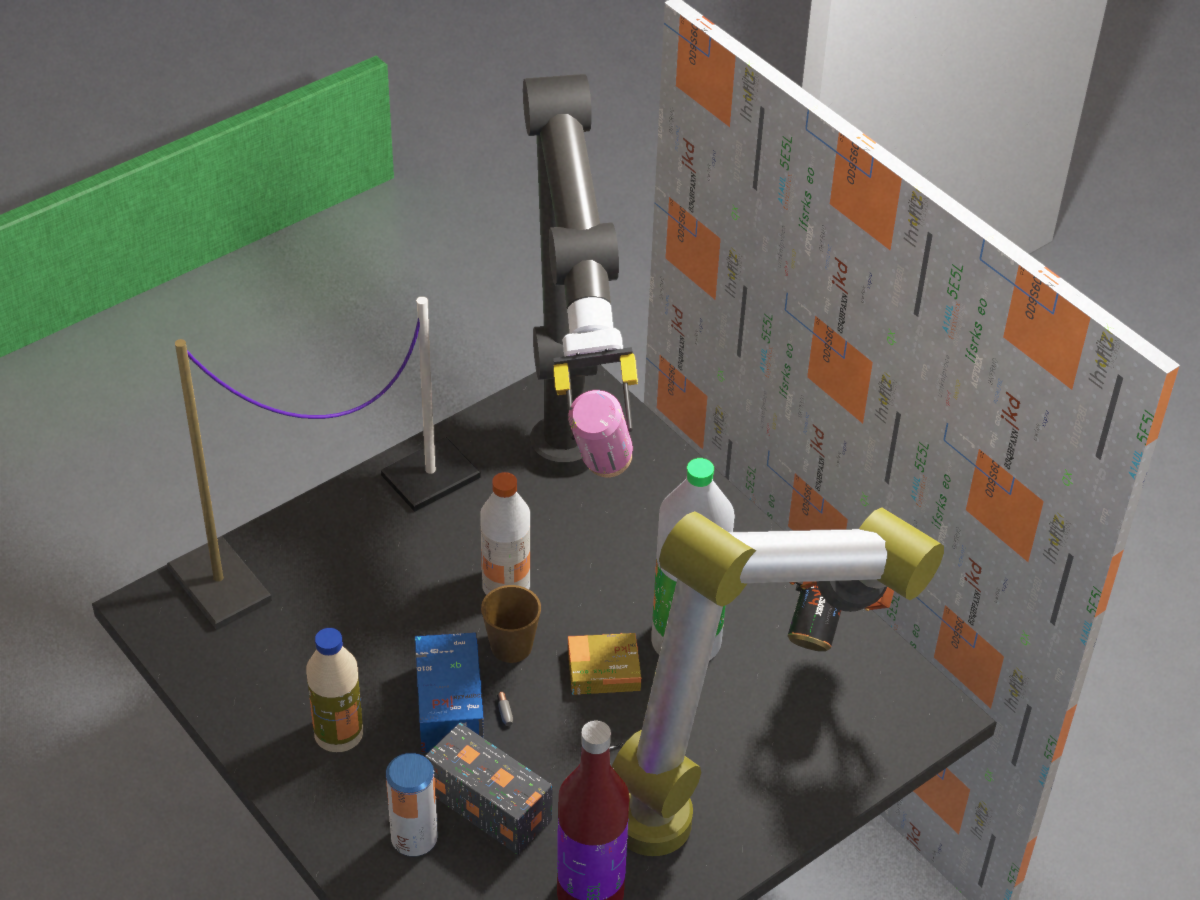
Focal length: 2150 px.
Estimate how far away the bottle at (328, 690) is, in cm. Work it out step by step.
True span ≈ 5.6 cm
Edge pixels: (309, 692), (358, 687)
Apparent span = sqrt((358 - 309)^2 + (692 - 687)^2) = 49 px
Distance = focal length * true span / apparent span = 2150 * 5.6 / 49 = 245.7 cm
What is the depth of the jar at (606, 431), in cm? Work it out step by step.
True span ≈ 5.7 cm
Edge pixels: (576, 442), (625, 426)
Apparent span = sqrt((625 - 576)^2 + (442 - 426)^2) = 52 px
Distance = focal length * true span / apparent span = 2150 * 5.7 / 52 = 235.7 cm
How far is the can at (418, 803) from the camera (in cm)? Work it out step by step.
True span ≈ 5.2 cm
Edge pixels: (388, 806), (435, 802)
Apparent span = sqrt((435 - 388)^2 + (806 - 802)^2) = 47 px
Distance = focal length * true span / apparent span = 2150 * 5.2 / 47 = 237.9 cm
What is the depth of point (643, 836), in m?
2.442
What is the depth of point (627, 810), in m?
2.296
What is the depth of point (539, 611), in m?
2.615
